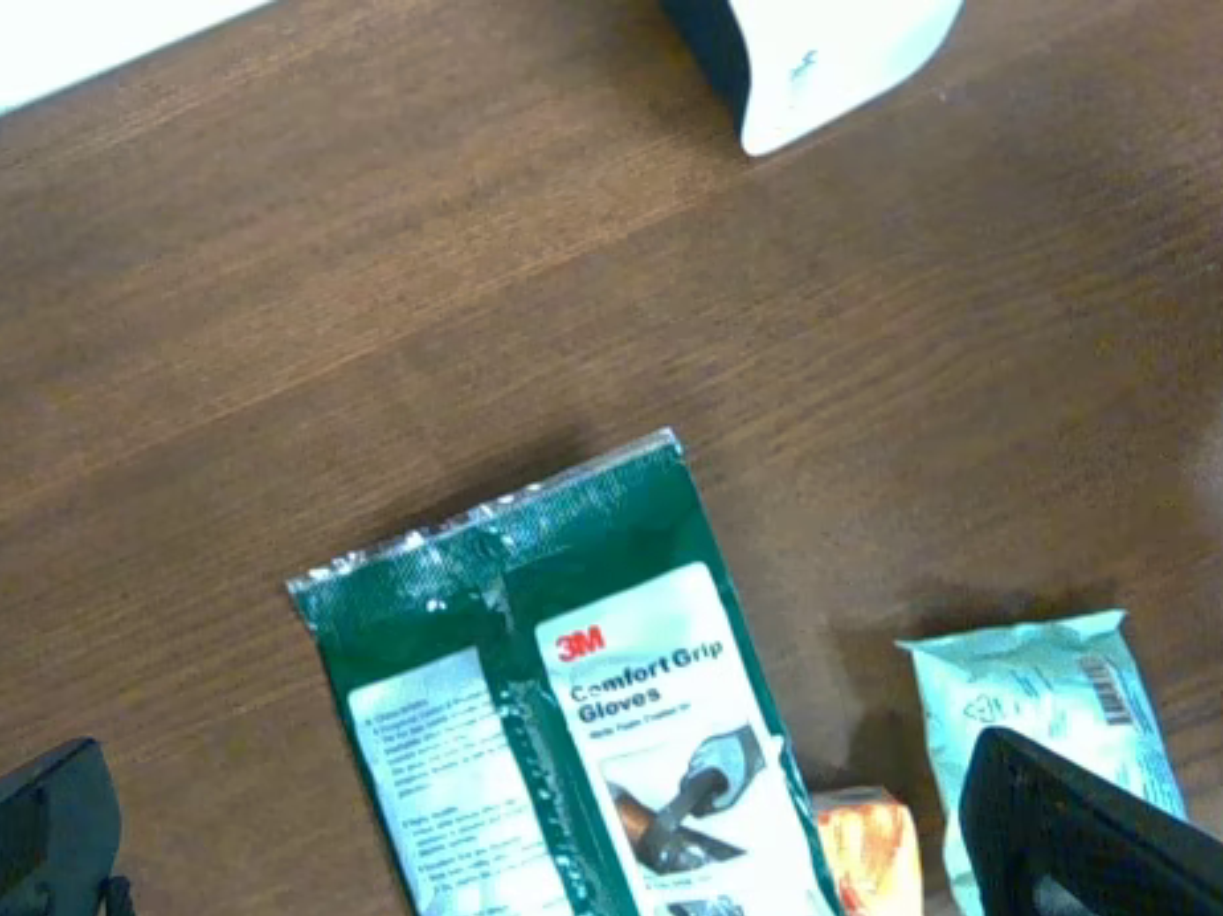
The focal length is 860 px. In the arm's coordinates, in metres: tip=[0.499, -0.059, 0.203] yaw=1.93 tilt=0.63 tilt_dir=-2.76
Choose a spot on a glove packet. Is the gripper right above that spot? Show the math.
Glove packet: pixel (607, 702)
Spot straight below the gripper: (551, 681)
Offset right in the picture ≈ 0.018 m
Offset up in the picture ≈ -0.006 m
Picture right, in the arm's axes = (cos(yaw), sin(yaw)) = (cos(1.93), sin(1.93)) = (-0.352, 0.936)
Picture up, in the arm's axes = (-sin(yaw), cos(yaw)) = (-0.936, -0.352)
Move = offset right · picture right + offset up · picture up = 0.018 · (-0.352, 0.936) + (-0.006) · (-0.936, -0.352) = (-0.001, 0.019) m
Goal = tip + move = (0.499, -0.059) + (-0.001, 0.019) = (0.498, -0.040) m
Distance to move = √((-0.001)² + 0.019²) = 0.019 m
Lined up (within 0.02 m)? 0.019 < 0.02, so yes
